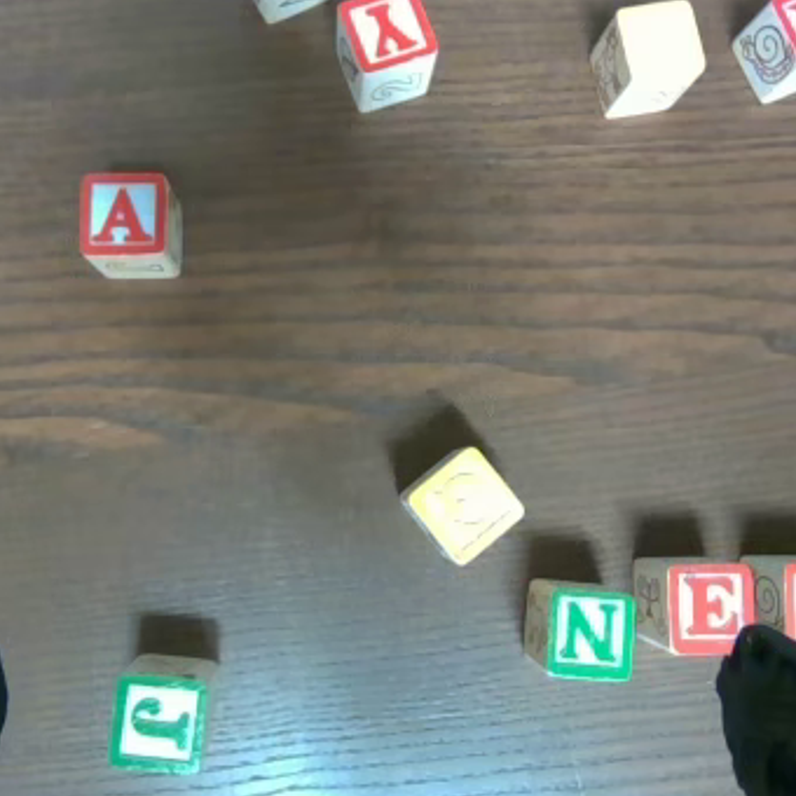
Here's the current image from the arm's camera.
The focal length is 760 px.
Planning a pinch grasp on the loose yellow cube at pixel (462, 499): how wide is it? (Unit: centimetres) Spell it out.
Three centimetres
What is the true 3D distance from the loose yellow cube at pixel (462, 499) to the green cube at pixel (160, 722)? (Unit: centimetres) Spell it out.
Twelve centimetres
